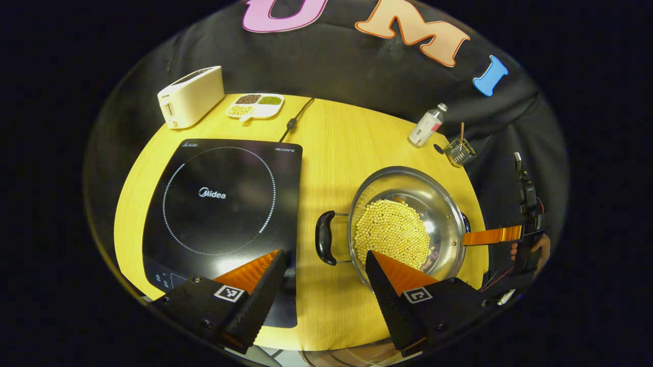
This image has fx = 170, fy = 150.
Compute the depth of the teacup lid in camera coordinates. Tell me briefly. I can't find the teacup lid in this picture.
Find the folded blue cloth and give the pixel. The camera can't see the folded blue cloth from here.
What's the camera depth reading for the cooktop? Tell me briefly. Estimated at 187 mm.
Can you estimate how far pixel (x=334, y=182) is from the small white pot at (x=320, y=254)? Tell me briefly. I don't see a small white pot.
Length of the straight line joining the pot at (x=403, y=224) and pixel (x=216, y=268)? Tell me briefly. It's about 309 mm.
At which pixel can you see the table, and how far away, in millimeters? (x=331, y=142), 368 mm
